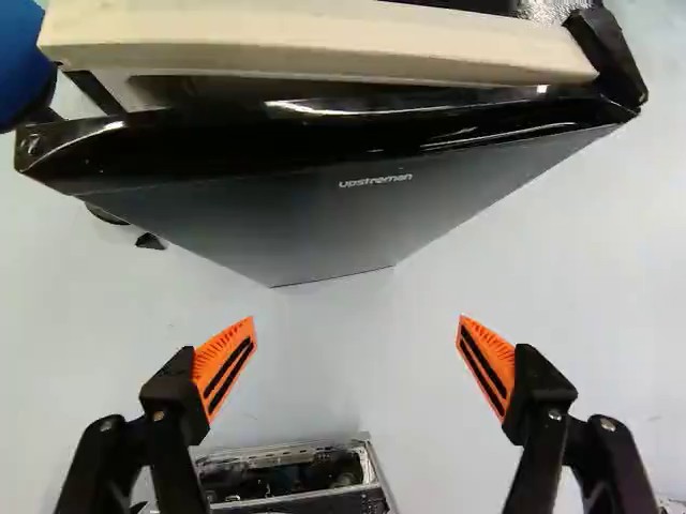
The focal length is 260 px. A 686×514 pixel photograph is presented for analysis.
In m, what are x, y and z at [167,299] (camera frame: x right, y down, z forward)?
(-0.626, 0.099, 0.853)

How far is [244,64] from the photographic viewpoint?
18.3cm

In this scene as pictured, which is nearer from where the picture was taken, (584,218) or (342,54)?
(342,54)

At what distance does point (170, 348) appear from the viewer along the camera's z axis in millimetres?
829

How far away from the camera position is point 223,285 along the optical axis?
88.5 centimetres

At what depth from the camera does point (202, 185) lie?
7.58 inches

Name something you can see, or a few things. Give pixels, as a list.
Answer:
- fridge door (343, 220)

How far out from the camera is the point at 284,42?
6.88 inches

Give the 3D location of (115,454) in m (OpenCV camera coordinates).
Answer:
(-0.096, 0.074, 0.099)

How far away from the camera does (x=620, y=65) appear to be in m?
0.203

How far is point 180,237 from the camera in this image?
0.288 meters

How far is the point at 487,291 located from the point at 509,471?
661mm

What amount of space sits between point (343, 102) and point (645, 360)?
1.641 m

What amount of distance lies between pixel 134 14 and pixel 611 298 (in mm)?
1611

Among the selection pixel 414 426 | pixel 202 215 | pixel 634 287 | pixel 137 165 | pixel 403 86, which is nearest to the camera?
pixel 137 165

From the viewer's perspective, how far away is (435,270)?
1.014m

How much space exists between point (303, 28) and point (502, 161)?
20.8 centimetres

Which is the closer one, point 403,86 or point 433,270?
point 403,86
